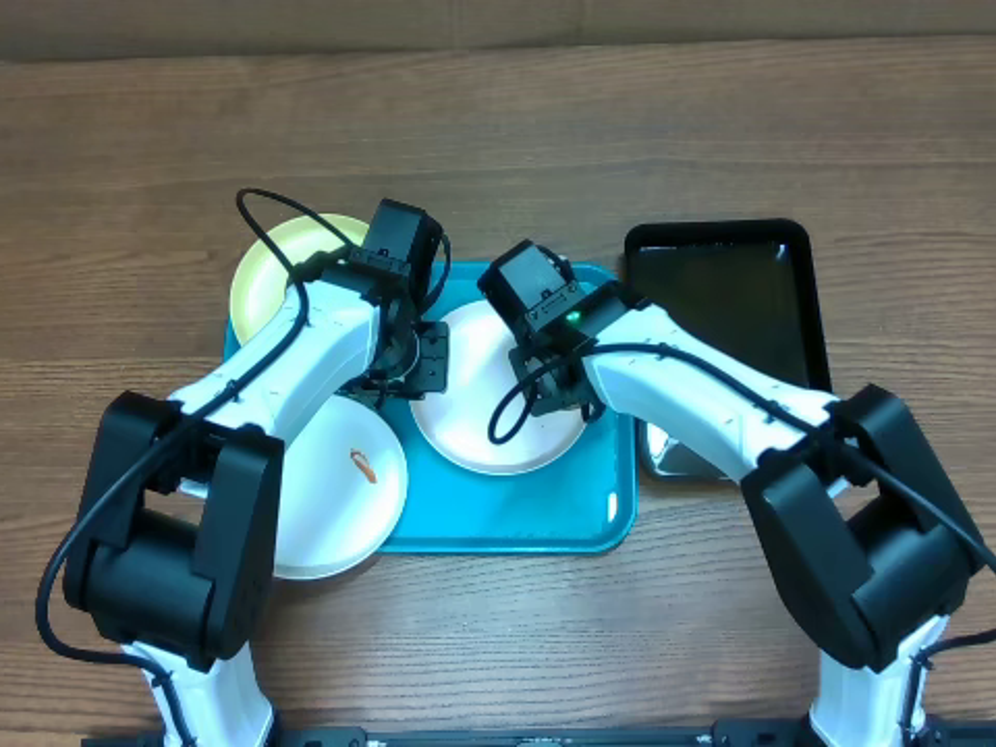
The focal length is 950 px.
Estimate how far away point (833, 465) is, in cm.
51.4
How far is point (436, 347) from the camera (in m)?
0.837
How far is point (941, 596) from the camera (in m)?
0.495
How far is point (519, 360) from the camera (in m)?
0.843
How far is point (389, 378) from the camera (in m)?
0.800
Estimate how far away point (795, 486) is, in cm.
47.3
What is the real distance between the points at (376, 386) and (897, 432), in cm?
46.2
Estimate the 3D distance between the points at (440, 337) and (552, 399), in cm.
11.3
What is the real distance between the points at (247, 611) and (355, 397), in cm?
35.0
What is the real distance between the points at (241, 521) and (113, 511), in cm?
7.0
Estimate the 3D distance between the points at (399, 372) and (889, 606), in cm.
43.1
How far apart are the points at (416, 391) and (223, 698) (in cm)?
32.0
